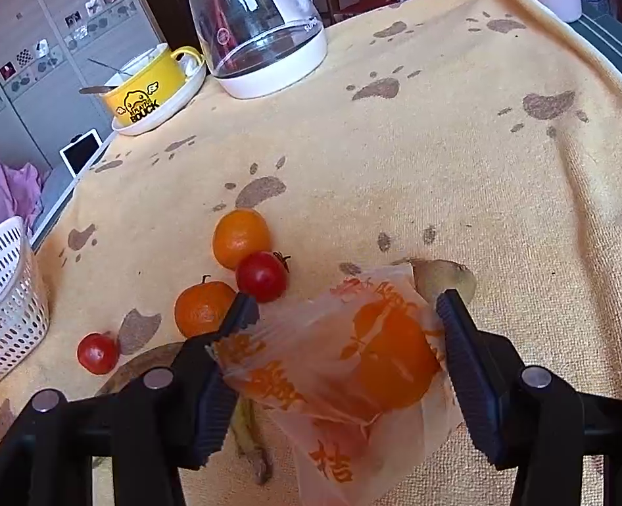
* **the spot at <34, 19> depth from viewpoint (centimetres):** 248.3
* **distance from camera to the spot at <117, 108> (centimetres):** 52.0
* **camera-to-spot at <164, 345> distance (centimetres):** 24.6
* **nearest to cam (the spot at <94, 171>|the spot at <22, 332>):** spot at <22, 332>
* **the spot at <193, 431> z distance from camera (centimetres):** 7.4
